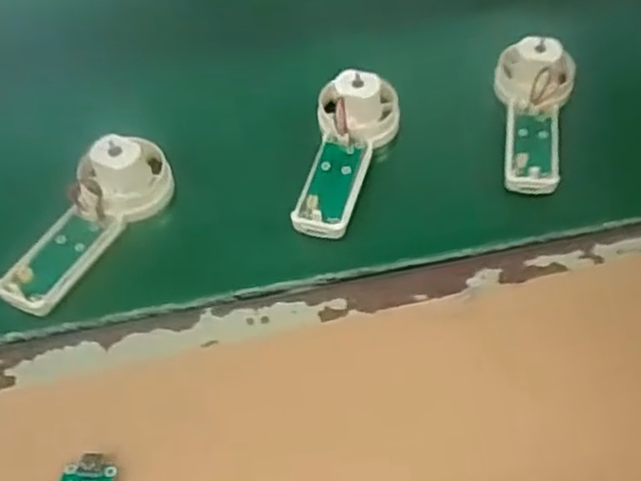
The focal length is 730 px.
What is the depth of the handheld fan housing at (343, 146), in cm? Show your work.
Edges: (368, 71), (328, 239)
True span ≈ 8.0 cm
Span in the image = √((368 − 328)² + (239 − 71)²) = 173 px
Distance from the camera = focal length × true span ÷ span in the image = 730 × 8.0 ÷ 173 = 33.8 cm
